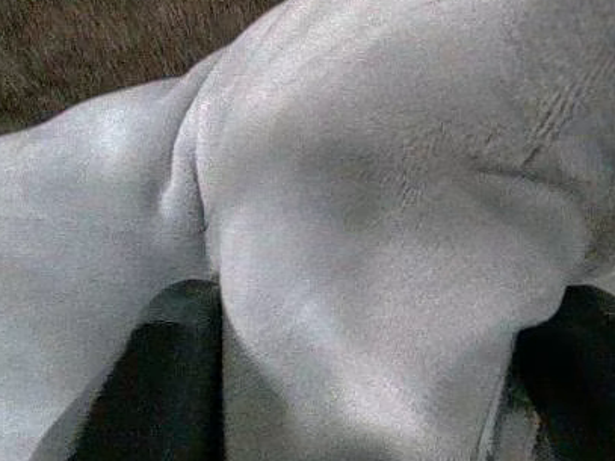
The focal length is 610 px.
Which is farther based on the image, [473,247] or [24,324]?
[24,324]

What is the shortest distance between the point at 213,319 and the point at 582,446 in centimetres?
5.0

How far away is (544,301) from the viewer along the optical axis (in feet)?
0.25

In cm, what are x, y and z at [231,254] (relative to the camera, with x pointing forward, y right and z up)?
(8.6, -1.1, -0.3)

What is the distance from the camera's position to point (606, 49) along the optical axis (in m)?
0.07

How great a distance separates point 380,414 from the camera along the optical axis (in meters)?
0.08

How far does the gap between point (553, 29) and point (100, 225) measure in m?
0.08

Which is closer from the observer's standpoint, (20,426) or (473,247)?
(473,247)

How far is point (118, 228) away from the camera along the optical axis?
10.9 centimetres

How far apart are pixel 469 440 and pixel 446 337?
0.048ft

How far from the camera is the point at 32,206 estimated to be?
0.374 ft

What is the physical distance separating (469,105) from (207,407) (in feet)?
0.16

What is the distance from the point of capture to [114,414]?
2.68 inches

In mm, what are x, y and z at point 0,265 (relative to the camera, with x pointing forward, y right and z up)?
(109, -53, -6)

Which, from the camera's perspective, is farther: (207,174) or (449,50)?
(207,174)

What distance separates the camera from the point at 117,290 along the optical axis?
0.339 ft

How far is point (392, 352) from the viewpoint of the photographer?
74 mm

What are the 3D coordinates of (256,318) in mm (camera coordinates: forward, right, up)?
(81, -7, -12)

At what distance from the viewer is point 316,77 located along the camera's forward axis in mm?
85

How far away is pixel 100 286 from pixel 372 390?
0.05 metres
